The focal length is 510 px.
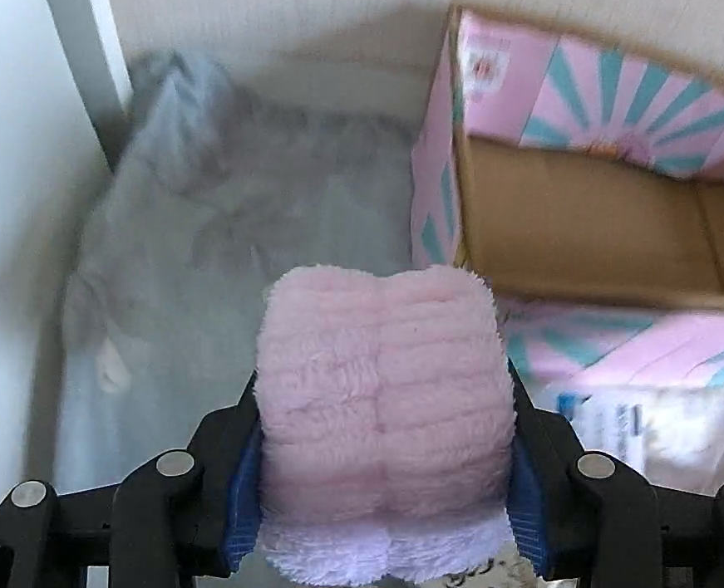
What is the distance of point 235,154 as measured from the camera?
0.320 metres

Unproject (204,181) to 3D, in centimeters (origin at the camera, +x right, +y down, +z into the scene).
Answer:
(-9.9, -7.0, 30.6)

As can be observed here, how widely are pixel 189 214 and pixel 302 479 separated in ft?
0.771

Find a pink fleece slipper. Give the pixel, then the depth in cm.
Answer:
(383, 396), 9.9 cm

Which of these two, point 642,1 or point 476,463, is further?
point 642,1

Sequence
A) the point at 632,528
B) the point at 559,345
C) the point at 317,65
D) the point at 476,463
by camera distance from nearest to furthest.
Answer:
the point at 632,528
the point at 476,463
the point at 559,345
the point at 317,65

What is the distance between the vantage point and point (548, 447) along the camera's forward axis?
0.288 ft

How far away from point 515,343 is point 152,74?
0.934ft

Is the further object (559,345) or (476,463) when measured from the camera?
(559,345)

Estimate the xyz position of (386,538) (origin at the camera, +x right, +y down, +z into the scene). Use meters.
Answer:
(0.005, 0.050, 0.097)

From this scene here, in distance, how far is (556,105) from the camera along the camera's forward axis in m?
0.301

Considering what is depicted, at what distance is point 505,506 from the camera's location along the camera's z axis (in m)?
0.097

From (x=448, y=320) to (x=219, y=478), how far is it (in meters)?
0.056

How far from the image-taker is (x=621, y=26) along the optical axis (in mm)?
259

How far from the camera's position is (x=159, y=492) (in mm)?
75

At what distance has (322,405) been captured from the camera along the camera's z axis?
3.86 inches

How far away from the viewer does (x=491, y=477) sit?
0.312 feet

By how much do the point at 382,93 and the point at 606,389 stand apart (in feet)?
0.777
